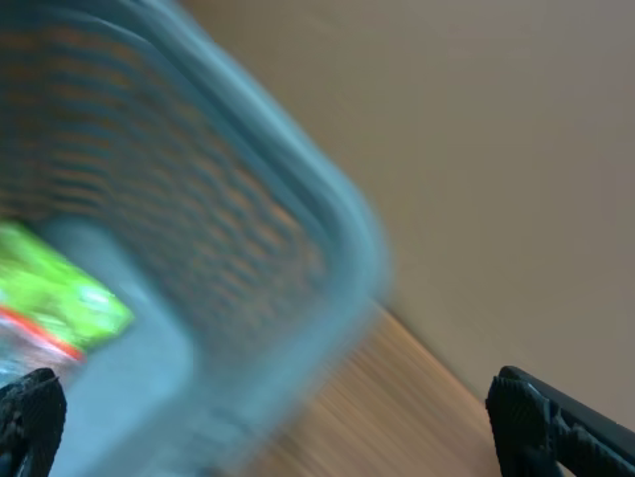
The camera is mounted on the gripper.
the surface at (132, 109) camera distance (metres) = 0.33
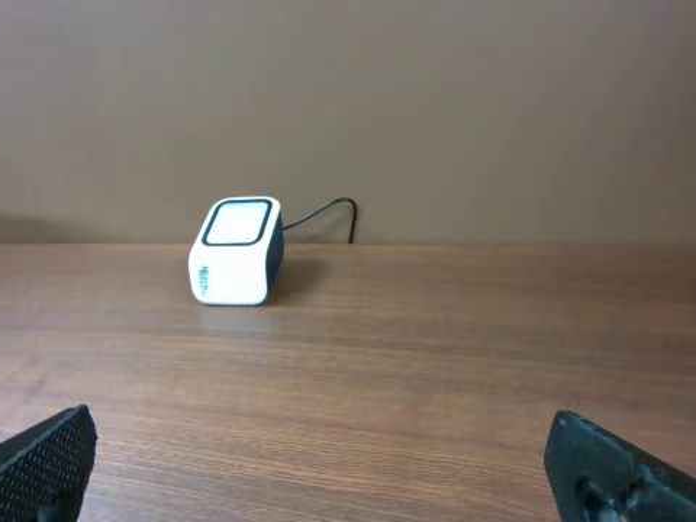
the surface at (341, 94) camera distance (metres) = 0.57
